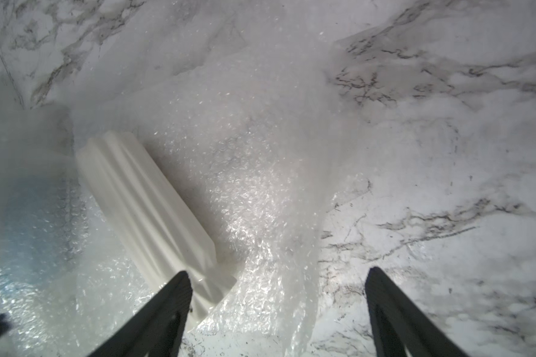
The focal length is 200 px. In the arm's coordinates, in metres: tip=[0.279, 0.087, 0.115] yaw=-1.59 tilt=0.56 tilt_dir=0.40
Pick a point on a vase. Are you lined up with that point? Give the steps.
Vase: pixel (146, 207)
Going straight down, the gripper lands at: (299, 231)
Offset right in the image: about -0.138 m
Offset up in the image: about 0.021 m
Image right, in the arm's axes = (cos(yaw), sin(yaw)) = (cos(-1.59), sin(-1.59)) = (-0.019, -1.000)
Image up, in the arm's axes = (-sin(yaw), cos(yaw)) = (1.000, -0.019)
Move = offset right * image right + offset up * image up = -0.138 * (-0.019, -1.000) + 0.021 * (1.000, -0.019) = (0.024, 0.138) m
Target = tip + move = (0.279, 0.087) + (0.024, 0.138) = (0.303, 0.225) m
Length of the move = sqrt(0.024^2 + 0.138^2) = 0.140 m
Lined up (within 0.02 m)? 0.140 >= 0.02, so no
